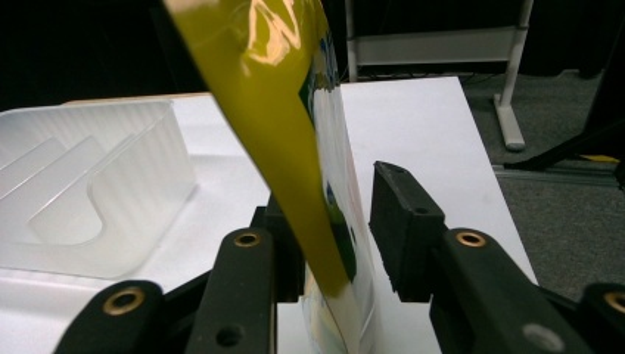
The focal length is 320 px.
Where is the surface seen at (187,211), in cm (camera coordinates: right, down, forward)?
(-11.8, 3.3, 30.6)

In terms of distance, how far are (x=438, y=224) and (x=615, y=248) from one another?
3.980 ft

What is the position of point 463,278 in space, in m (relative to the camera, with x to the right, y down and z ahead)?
(0.029, 0.019, 0.061)

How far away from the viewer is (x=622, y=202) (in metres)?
1.038

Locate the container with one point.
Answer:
[96,170]

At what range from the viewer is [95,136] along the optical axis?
1.091ft

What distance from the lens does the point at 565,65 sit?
68.47 inches

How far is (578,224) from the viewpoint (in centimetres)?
99.6

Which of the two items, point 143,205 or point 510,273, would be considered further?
point 143,205

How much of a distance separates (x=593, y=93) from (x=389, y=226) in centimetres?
206.7

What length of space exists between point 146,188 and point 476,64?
1.910 m

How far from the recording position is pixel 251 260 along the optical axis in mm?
66

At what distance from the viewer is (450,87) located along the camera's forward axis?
1.389ft

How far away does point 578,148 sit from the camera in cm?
110.5

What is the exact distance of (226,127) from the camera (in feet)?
1.418

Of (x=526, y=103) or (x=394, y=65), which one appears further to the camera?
(x=394, y=65)

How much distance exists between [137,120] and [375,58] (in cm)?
153.3

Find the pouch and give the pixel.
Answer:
(273, 111)

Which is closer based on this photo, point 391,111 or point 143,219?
point 143,219
